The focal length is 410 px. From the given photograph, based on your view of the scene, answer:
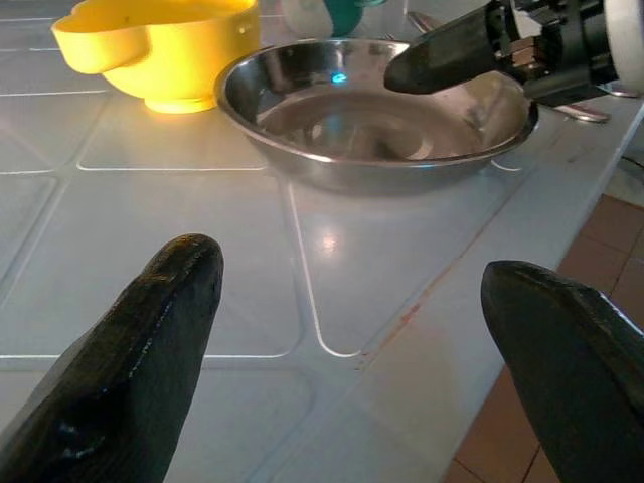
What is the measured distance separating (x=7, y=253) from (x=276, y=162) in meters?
0.115

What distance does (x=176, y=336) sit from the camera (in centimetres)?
7.0

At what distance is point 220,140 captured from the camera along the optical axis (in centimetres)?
23.0

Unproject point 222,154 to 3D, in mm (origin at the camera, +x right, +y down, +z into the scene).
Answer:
(-55, -46, 219)

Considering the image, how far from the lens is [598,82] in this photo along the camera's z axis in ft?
0.520

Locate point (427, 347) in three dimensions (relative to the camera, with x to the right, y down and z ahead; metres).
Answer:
(0.032, 0.033, 0.128)

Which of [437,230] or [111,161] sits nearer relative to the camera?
[437,230]

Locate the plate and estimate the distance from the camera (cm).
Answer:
[372, 112], 25.1 cm

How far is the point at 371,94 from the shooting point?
10.44 inches

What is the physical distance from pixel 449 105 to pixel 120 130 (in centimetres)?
19.9

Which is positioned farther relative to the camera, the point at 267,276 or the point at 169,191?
the point at 169,191

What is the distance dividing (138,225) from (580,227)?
189 millimetres

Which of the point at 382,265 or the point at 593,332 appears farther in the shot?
the point at 382,265

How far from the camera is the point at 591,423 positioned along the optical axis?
0.064 meters

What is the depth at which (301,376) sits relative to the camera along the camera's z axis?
12.0 centimetres

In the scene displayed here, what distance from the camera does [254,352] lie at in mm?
126

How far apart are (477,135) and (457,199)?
6.3 cm

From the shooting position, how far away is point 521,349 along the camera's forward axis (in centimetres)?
8.4
